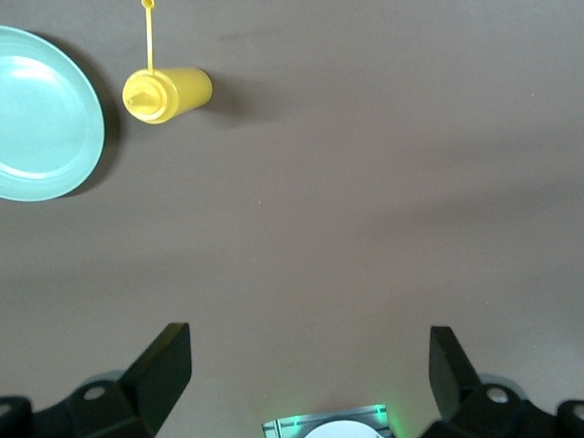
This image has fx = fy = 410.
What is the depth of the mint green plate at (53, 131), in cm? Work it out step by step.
Actual size: about 17.8 cm
Edge pixels: (52, 44), (52, 197)
Size in pixels = 197 - 44 = 153 px
Distance = focal length * actual size / size in pixels = 410 * 17.8 / 153 = 47.7 cm
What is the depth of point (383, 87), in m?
0.509
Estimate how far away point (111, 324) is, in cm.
57.4
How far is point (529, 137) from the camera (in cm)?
54.2
